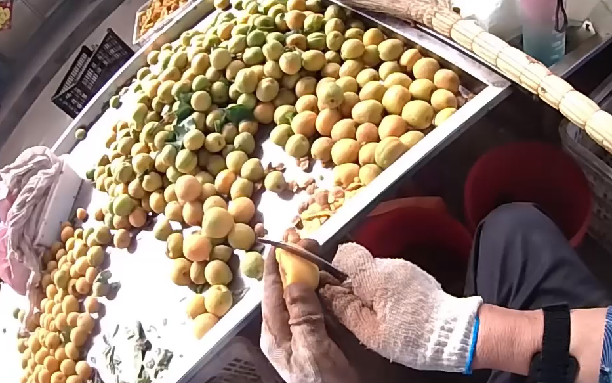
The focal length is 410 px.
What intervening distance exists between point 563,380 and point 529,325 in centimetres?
5.1

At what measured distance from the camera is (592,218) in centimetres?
73.2

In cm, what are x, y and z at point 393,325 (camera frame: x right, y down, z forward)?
(6.1, 9.5, 27.2)

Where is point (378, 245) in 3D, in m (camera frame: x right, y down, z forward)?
(0.156, 0.117, 0.861)

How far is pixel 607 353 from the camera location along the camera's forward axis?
0.682ft

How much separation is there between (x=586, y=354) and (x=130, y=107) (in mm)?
1174

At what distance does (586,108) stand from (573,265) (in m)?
0.21

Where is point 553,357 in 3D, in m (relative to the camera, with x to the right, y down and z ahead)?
(0.173, 0.114, 0.231)

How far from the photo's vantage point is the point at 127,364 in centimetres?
67.1

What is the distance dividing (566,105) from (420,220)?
0.41 m

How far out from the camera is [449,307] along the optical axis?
0.926 feet

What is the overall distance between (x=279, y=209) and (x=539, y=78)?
0.44 meters

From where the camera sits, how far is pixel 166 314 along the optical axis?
0.67 metres

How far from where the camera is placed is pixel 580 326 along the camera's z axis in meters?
0.23

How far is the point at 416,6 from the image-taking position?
64.7 cm

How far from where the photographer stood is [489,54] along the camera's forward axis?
54.4 cm

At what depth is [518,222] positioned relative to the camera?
18.00 inches
